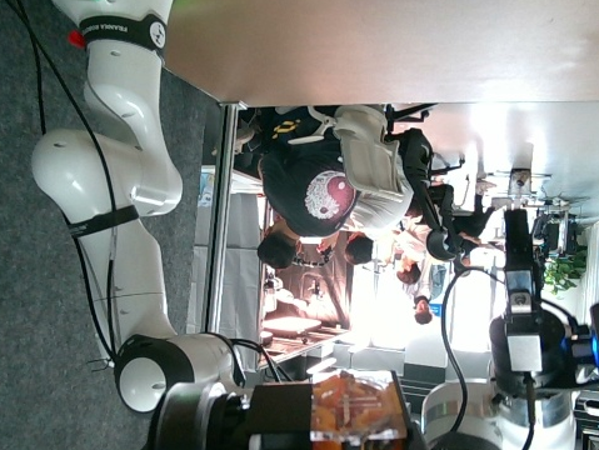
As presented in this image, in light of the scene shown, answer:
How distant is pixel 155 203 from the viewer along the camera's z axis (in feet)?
2.568

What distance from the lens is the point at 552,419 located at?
1.572ft

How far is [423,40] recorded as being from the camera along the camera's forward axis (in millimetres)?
1000

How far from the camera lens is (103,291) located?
0.622m

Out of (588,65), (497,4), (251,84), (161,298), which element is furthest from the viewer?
(251,84)

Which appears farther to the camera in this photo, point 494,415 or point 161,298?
point 161,298

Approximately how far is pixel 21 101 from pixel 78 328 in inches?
18.04

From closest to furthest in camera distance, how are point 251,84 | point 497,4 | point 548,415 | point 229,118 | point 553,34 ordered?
point 548,415
point 497,4
point 553,34
point 251,84
point 229,118

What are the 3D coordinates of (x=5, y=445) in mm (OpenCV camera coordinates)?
(-536, 403, 873)

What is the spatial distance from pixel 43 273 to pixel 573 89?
1.263 m

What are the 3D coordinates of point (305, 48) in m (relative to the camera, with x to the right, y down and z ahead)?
(0.015, -0.386, 1.091)

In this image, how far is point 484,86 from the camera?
120.7cm

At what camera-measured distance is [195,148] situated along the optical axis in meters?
1.550

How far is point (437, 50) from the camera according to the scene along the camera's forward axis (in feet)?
3.407

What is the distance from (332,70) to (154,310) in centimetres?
78.3

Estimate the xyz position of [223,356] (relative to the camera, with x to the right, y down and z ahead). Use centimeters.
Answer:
(-9.8, 17.1, 62.0)

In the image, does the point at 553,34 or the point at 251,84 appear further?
the point at 251,84

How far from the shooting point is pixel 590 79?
3.645ft

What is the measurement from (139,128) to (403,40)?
22.17 inches

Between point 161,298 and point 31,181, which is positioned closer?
point 161,298

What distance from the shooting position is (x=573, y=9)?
0.838 metres

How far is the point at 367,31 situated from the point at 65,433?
3.377 ft

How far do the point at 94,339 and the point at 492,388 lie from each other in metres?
0.870
